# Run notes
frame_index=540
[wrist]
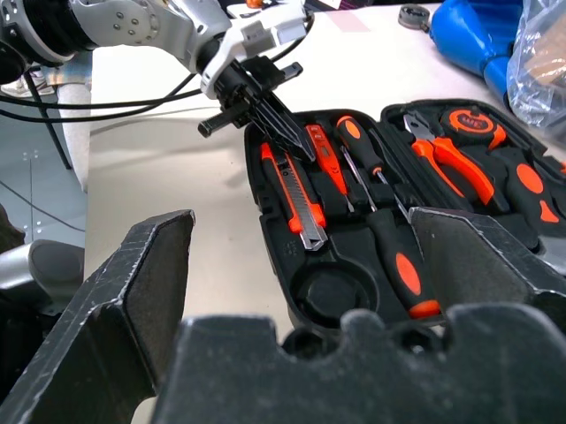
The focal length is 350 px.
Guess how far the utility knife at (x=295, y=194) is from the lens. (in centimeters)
The distance between the lens and the utility knife at (x=295, y=194) is 29.4cm.
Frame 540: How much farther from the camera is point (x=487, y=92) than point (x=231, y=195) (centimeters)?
The extra depth of point (x=487, y=92) over point (x=231, y=195) is 15.2cm.
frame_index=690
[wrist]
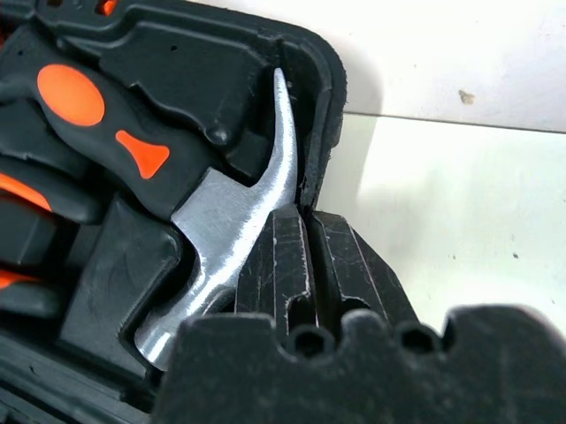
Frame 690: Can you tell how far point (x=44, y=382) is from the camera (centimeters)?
Measured from the camera, point (x=44, y=382) is 11.5cm away.
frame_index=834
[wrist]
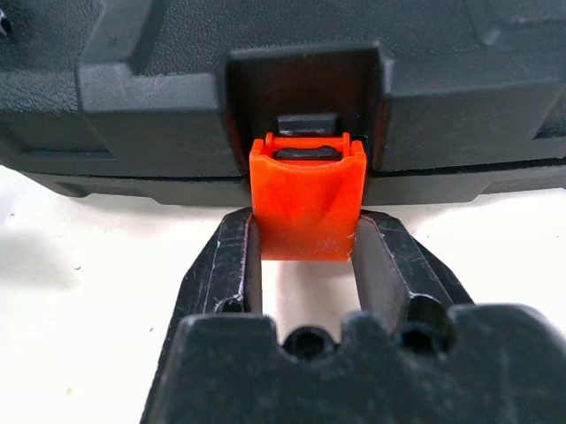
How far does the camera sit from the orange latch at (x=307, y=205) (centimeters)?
Judging by eye, the orange latch at (x=307, y=205) is 9.1cm from the camera.
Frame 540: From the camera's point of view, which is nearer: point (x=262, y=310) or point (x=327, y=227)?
Looking at point (x=262, y=310) and point (x=327, y=227), what sits nearer the lens is point (x=262, y=310).
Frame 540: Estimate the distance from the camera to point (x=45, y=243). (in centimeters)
The camera is separated from point (x=45, y=243) by 42.2cm.
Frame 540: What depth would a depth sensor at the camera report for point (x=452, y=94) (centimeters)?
Point (x=452, y=94) is at a depth of 46.9cm.
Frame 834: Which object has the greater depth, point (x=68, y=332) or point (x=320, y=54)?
Looking at point (x=68, y=332) and point (x=320, y=54), the one further back is point (x=68, y=332).
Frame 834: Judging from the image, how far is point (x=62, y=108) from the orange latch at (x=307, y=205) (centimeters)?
The distance of point (x=62, y=108) from the orange latch at (x=307, y=205) is about 6.6cm.
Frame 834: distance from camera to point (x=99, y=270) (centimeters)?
Point (x=99, y=270) is at a depth of 12.3cm.
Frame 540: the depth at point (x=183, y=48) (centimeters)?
The z-distance from the camera to point (x=183, y=48) is 30.9cm.
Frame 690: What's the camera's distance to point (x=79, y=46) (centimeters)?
The photo places point (x=79, y=46) at a depth of 14.0cm.
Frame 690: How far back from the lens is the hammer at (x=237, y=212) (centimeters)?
The photo places the hammer at (x=237, y=212) at a depth of 11.0cm.
